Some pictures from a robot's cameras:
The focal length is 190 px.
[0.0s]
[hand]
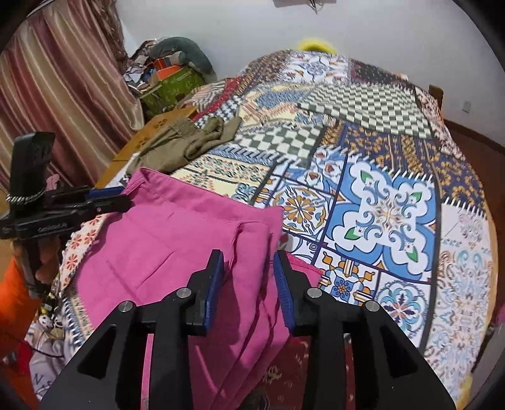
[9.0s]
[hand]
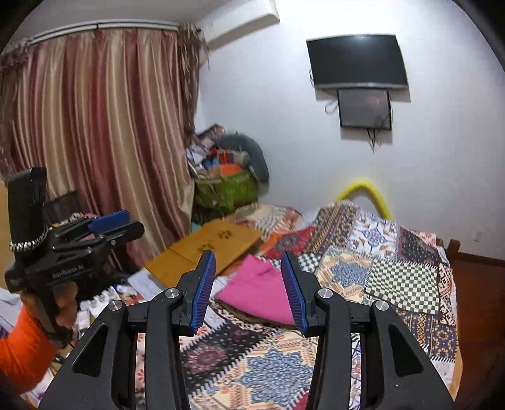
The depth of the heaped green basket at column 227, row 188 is 65.3 inches.
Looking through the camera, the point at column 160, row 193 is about 64.9 inches away.
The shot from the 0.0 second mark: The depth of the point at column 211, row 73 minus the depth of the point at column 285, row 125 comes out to 44.0 inches.
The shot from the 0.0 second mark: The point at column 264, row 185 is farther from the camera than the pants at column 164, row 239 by 3.0 inches.
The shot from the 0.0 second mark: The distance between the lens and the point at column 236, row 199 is 8.8 inches.
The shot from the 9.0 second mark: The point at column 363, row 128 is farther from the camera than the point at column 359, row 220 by 16.0 inches.
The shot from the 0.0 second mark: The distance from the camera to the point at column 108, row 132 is 50.4 inches.
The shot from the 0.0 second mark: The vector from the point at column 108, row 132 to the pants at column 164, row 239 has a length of 68.6 inches.
